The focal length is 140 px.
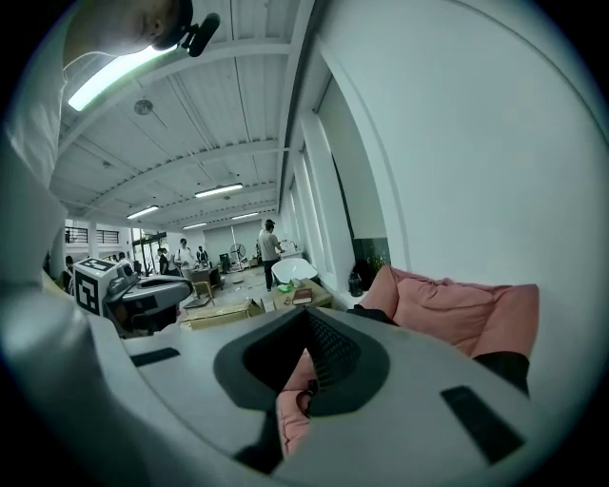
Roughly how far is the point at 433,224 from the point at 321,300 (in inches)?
40.19

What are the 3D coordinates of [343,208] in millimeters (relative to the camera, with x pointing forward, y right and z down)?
(1508, 403, -314)

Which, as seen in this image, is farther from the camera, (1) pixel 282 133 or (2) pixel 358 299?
(1) pixel 282 133

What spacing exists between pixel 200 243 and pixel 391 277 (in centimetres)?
580.9

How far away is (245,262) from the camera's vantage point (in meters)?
4.845

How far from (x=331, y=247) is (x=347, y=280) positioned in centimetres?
42.4

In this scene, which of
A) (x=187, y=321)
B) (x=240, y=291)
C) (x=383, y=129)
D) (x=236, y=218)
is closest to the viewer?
(x=383, y=129)

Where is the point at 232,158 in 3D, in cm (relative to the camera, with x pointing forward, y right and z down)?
(256.2, -152.7, -165.3)

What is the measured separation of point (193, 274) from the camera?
10.775 ft

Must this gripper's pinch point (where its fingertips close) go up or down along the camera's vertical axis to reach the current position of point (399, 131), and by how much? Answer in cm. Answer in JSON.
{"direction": "up", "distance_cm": 50.2}

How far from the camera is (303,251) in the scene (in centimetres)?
384.1

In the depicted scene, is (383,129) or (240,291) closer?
(383,129)

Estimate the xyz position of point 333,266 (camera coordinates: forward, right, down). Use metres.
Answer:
(1.508, 0.298, 0.316)

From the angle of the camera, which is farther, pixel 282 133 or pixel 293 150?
pixel 293 150

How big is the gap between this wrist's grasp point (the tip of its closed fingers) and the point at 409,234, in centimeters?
65.2

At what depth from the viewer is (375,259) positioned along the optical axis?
1.449 metres

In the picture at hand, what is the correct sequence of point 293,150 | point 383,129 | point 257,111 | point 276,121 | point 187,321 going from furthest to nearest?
1. point 293,150
2. point 276,121
3. point 257,111
4. point 187,321
5. point 383,129

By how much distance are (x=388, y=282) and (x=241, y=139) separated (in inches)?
114.55

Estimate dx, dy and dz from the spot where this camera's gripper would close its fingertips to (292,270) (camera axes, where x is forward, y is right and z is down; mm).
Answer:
(2508, -242, 564)

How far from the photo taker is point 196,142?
5.846 ft

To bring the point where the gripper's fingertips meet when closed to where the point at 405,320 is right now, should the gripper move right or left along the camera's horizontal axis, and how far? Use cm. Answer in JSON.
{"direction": "right", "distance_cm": 40.2}

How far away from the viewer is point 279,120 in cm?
188.2

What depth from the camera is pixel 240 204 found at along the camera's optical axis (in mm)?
4638

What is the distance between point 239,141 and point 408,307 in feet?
10.078

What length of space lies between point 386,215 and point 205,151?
10.066ft

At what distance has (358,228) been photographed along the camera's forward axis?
1.385 m

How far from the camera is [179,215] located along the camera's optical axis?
412.3 centimetres
